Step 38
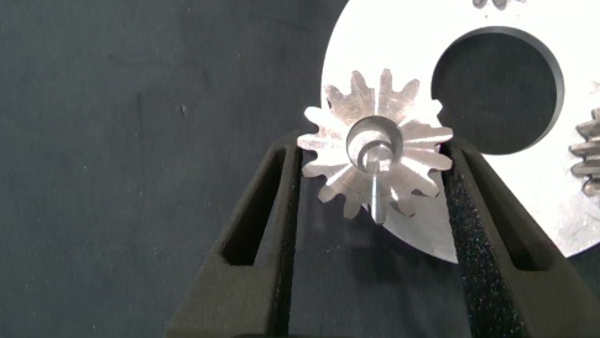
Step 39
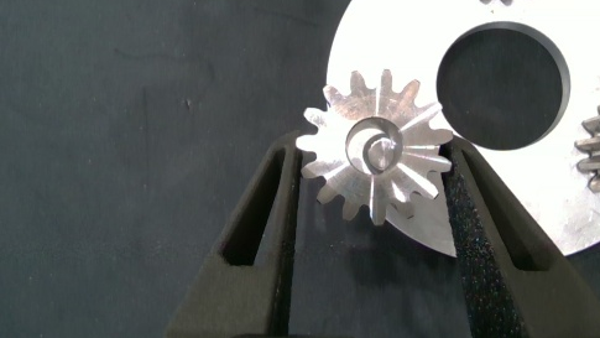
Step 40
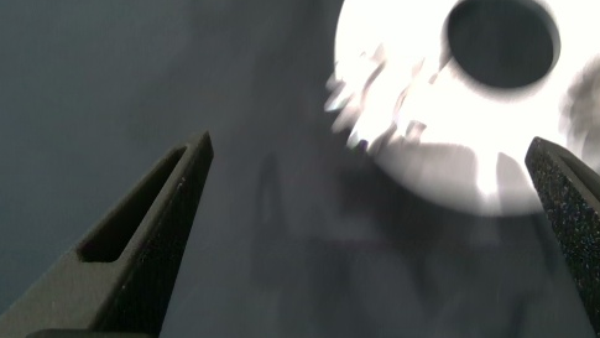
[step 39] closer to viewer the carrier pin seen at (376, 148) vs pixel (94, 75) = the carrier pin seen at (376, 148)
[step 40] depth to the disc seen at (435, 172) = 17.4 cm
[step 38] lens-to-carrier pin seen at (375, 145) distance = 10.6 cm
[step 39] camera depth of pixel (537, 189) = 14.9 cm
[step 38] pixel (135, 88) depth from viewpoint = 18.6 cm
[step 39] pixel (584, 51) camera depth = 14.7 cm
